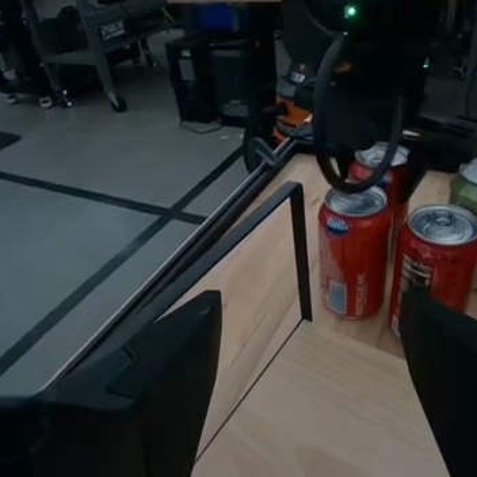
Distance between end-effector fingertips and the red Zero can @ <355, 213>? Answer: about 26.9 centimeters
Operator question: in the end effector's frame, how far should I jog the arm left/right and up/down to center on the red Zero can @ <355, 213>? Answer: 5.6 centimeters right, 5.2 centimeters down
